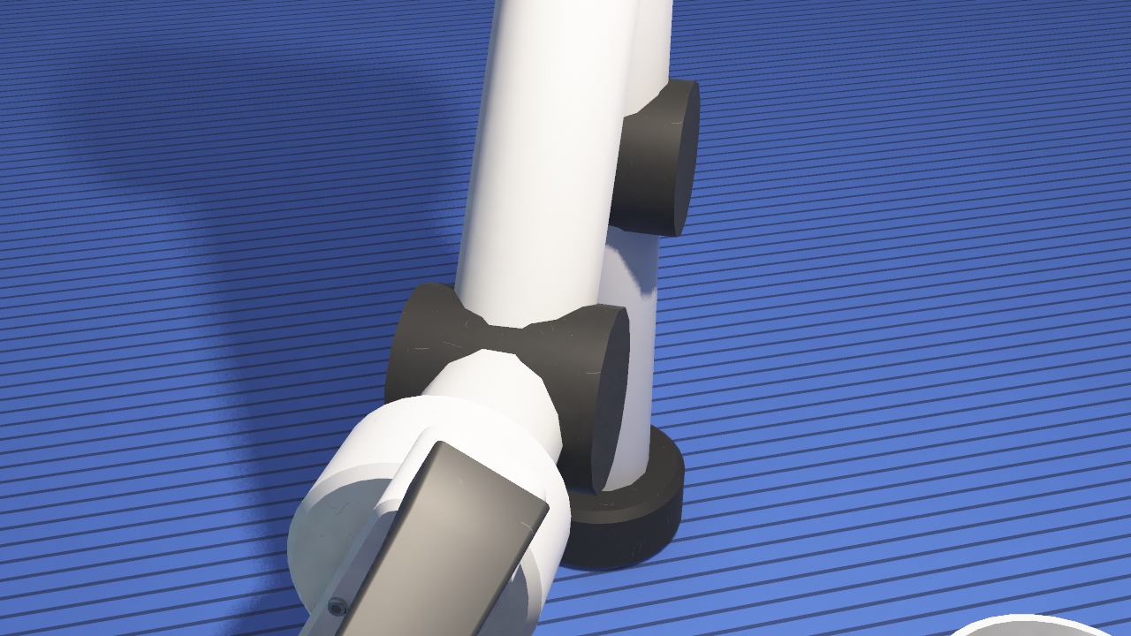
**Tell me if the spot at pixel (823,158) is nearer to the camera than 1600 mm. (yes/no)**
yes

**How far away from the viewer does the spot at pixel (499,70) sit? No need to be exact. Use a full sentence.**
Relative to the camera, the spot at pixel (499,70) sits at a depth of 444 mm.

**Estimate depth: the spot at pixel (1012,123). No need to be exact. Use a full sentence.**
The picture puts the spot at pixel (1012,123) at a depth of 1053 mm.

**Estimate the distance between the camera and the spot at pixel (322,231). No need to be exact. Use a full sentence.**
Measured from the camera, the spot at pixel (322,231) is 901 mm away.

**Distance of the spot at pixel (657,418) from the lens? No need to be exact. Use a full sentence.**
Judging by eye, the spot at pixel (657,418) is 730 mm from the camera.

